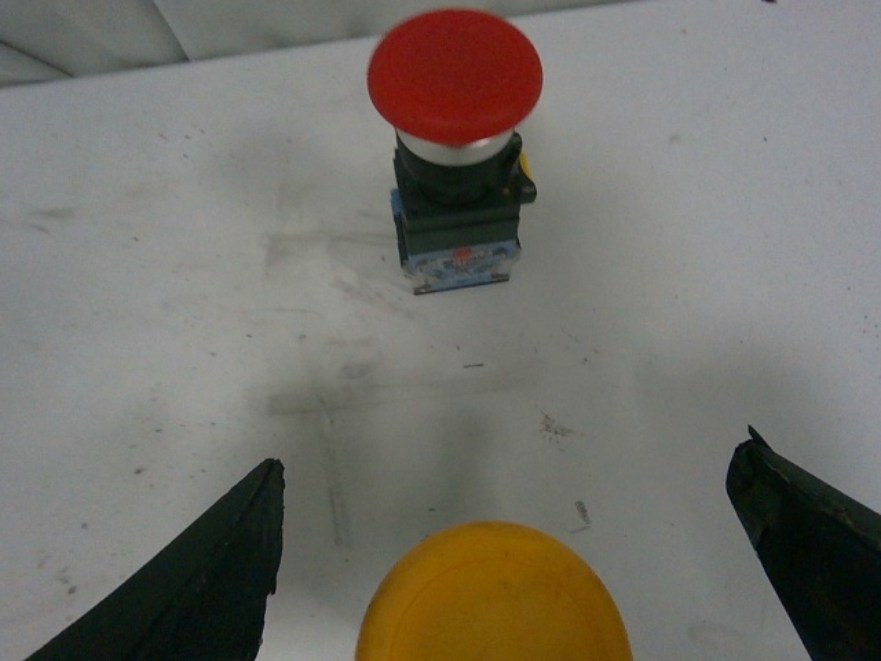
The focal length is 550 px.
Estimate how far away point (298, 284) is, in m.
0.182
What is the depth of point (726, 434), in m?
0.159
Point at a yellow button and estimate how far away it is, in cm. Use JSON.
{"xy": [494, 591], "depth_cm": 7.4}
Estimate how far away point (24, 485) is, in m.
0.157
